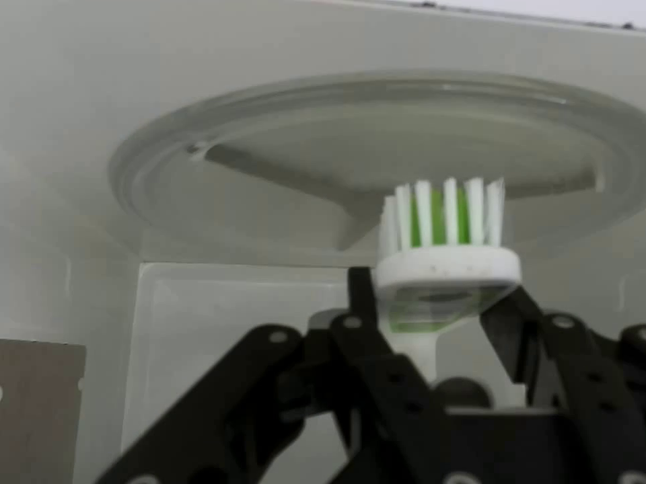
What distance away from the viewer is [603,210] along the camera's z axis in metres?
0.275

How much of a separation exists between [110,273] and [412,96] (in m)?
0.258

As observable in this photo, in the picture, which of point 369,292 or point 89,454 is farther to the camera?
point 89,454

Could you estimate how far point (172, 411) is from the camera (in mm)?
95

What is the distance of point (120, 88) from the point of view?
0.156m

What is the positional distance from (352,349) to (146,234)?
9.60 inches

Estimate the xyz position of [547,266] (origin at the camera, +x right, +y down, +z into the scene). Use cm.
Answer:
(19.0, 2.1, 41.3)

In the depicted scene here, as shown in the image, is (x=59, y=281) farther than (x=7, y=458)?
Yes

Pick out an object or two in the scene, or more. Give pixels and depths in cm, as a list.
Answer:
- brush [447,265]: 14.2 cm

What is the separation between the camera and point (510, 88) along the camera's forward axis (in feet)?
0.499

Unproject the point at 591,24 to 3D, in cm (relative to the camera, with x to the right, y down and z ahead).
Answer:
(6.8, -5.5, 12.4)

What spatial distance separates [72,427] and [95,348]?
50 mm

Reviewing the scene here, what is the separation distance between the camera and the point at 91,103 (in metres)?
0.165

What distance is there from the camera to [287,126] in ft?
0.581

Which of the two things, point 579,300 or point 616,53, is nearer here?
point 616,53

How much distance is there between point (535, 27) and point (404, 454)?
109 millimetres

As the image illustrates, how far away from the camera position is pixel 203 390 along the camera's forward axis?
0.100m

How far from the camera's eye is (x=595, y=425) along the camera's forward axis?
8.1cm
